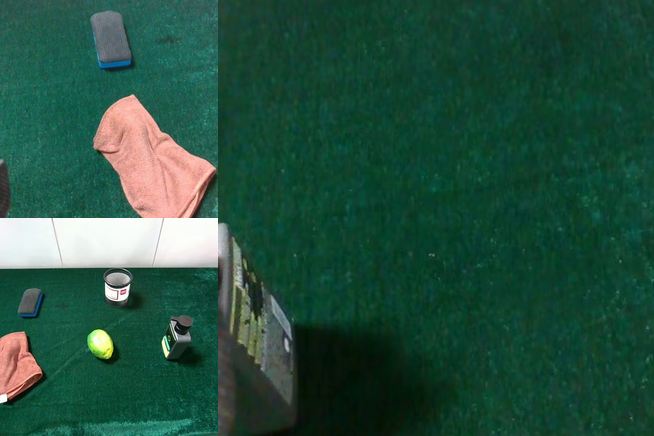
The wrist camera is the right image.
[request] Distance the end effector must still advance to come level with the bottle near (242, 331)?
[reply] 17.6cm
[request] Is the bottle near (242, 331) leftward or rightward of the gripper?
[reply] left
